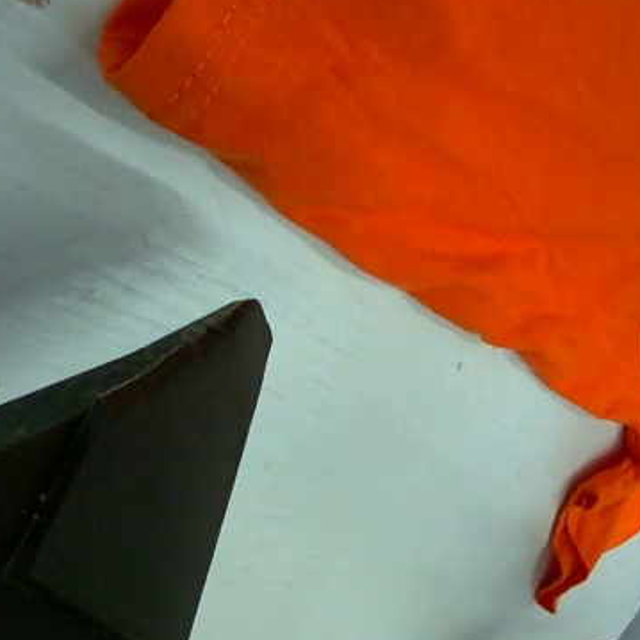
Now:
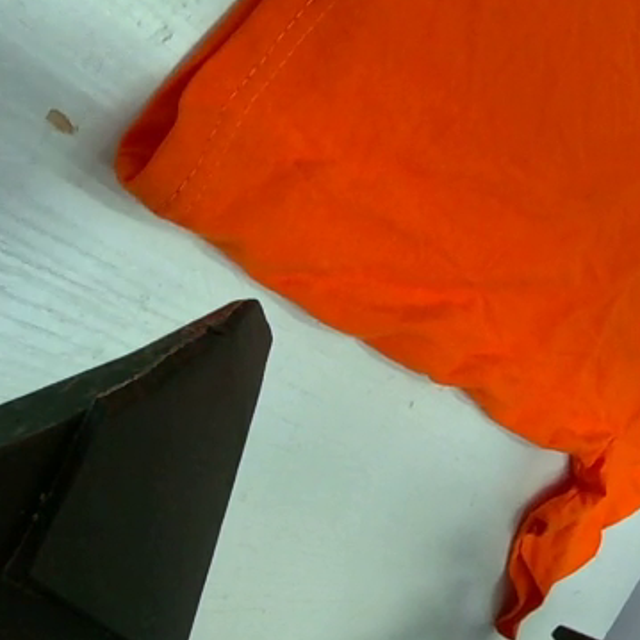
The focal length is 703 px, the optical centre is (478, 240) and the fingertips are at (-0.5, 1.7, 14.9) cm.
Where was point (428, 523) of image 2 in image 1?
[471, 493]
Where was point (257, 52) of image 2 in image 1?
out of view
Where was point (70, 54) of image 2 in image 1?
out of view
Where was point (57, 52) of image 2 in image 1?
out of view
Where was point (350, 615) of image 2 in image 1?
[384, 588]
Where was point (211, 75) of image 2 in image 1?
out of view
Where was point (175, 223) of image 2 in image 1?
[178, 134]
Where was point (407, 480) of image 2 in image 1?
[451, 448]
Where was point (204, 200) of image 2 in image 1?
[214, 106]
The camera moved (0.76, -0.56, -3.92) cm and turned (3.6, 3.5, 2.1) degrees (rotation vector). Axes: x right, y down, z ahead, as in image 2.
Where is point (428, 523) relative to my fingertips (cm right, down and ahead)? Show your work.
Match in image 1: (471, 493)
Lens distortion: small
Corrected for the turn = (471, 493) rotated by (-3.6, -3.5, -2.1) degrees = (438, 546)
Parallax in y = 546 - 523 = 23 px
Pixels from centre = 546 - 240 = 306 px
Depth = (focal length × move down - pixels from centre × move ahead) / parallax = (703 × (-0.56) - 306 × (-3.92)) / 23 = (-393.68 - (-1199.52)) / 23 = 805.84 / 23 = 35.0 cm
Right of the camera = (x - centre x) × depth / focal length = (428 - 478) × 35.0 / 703 = -2.5 cm
Down from the camera = (y - centre y) × depth / focal length = (523 - 240) × 35.0 / 703 = 14.1 cm
From the fingertips = (right, down, depth) - fingertips = (-2.5, 14.1, 35.0) - (-0.5, 1.7, 14.9) = (-2.0, 12.4, 20.1) cm
Between the fingers? no
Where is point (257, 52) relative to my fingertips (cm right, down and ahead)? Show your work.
Match in image 1: out of view, so can't triangulate
Depth ≈ 17.3 cm
Right of the camera = (x - centre x) × depth / focal length = (257 - 478) × 17.3 / 703 = -5.4 cm
Down from the camera = (y - centre y) × depth / focal length = (52 - 240) × 17.3 / 703 = -4.6 cm
From the fingertips = (right, down, depth) - fingertips = (-5.4, -4.6, 17.3) - (-0.5, 1.7, 14.9) = (-4.9, -6.3, 2.4) cm
Between the fingers? no
